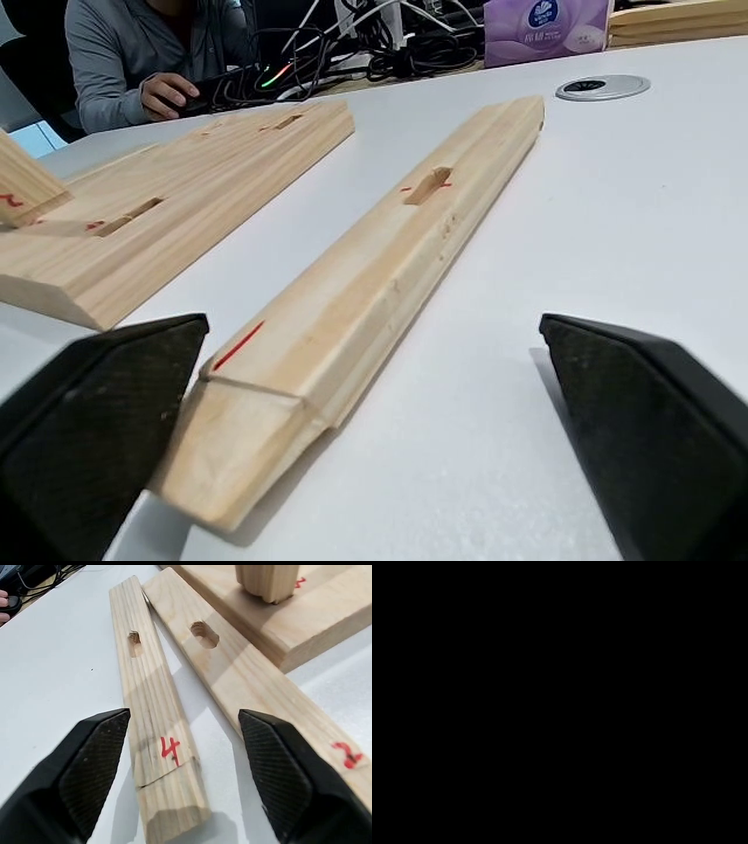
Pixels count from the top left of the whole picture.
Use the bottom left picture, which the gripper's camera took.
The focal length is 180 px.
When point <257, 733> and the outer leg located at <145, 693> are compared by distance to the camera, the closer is point <257, 733>.
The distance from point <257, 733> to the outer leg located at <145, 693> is 9 centimetres.
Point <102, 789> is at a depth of 7 centimetres.
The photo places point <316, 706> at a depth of 9 centimetres.
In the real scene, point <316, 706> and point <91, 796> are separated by 11 centimetres, point to point.
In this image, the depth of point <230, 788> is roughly 10 centimetres.
